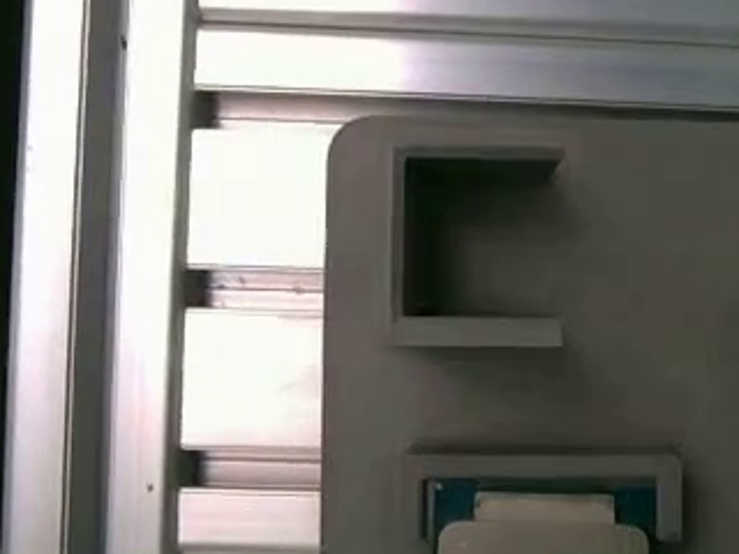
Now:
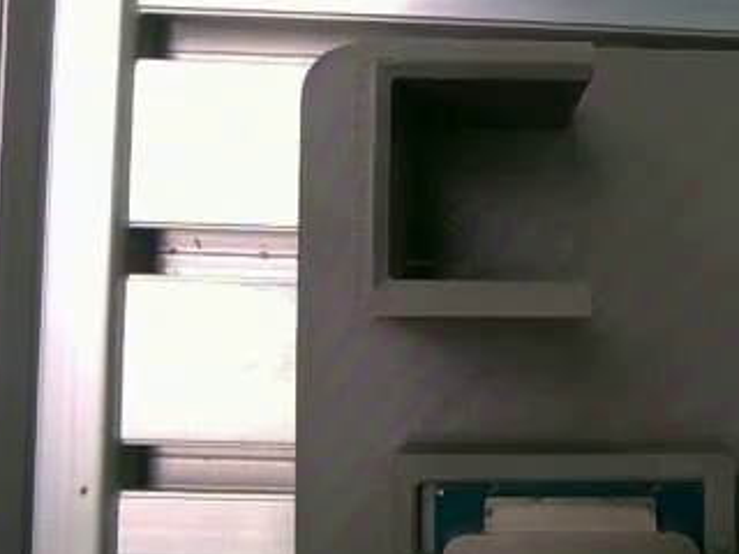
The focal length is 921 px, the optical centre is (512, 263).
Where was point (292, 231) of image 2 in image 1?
[319, 272]
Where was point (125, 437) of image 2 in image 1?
[184, 443]
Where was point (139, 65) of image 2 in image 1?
[195, 134]
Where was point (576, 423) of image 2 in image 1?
[556, 431]
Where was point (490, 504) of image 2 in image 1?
[479, 497]
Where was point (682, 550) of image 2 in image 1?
[635, 539]
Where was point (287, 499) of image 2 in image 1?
[314, 495]
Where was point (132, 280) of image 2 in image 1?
[190, 313]
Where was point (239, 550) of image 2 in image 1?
[275, 537]
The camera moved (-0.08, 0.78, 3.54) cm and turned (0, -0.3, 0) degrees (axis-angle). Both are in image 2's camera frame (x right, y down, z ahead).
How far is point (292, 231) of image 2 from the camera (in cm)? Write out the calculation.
In image 1: (319, 272)
Lens distortion: small
Corrected for the turn = (319, 272) rotated by (0, 0.3, 0) degrees = (324, 272)
Parallax in y = 272 - 231 = 41 px
Pixels from centre = 272 - 263 = 9 px
Depth = (focal length * move down - pixels from centre * move ahead) / parallax = (921 * 0.78 - 9 * 3.54) / 41 = (718.38 - 31.86) / 41 = 686.52 / 41 = 16.7 cm
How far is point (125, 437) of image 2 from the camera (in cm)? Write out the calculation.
In image 1: (184, 443)
Lens distortion: small
Corrected for the turn = (184, 443) rotated by (0, 0.3, 0) degrees = (189, 443)
Parallax in x = 189 - 125 = 64 px
Pixels from centre = 189 - 512 = -323 px
Depth = (focal length * move right - pixels from centre * move ahead) / parallax = (921 * (-0.08) - (-323) * 3.54) / 64 = (-73.68 - (-1143.42)) / 64 = 1069.74 / 64 = 16.7 cm
